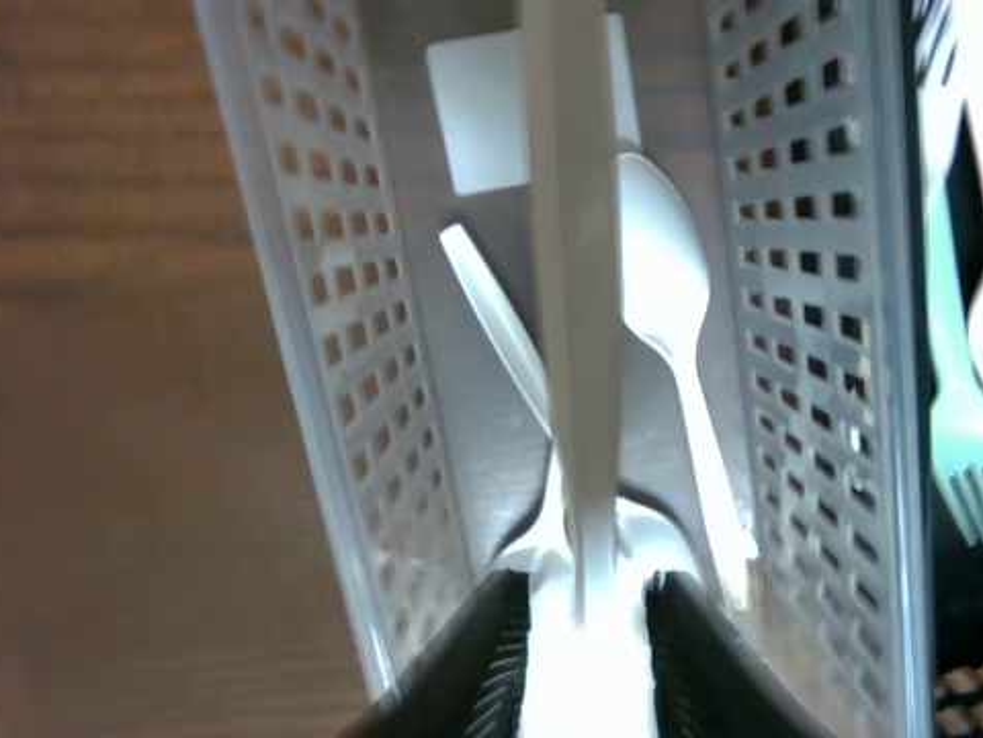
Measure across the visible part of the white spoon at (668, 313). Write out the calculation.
Actual size ≈ 13.6 cm
Edges: (642, 156), (708, 546)
Apparent size = √((708 − 642)² + (546 − 156)²) = 396 px
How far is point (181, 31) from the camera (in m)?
0.196
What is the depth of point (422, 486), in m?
0.194
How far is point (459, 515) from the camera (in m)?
0.231
